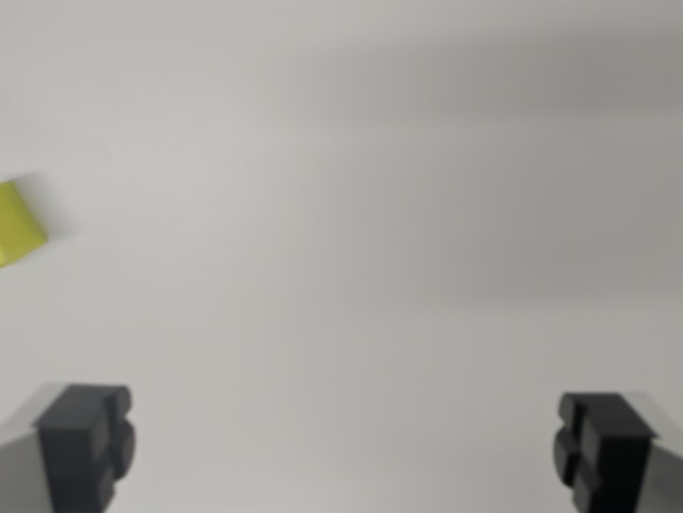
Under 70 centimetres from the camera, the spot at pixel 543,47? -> yes
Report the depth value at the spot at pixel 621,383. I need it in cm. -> approx. 44.7 centimetres
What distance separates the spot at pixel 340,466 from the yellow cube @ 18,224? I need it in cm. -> approx. 32.0 centimetres
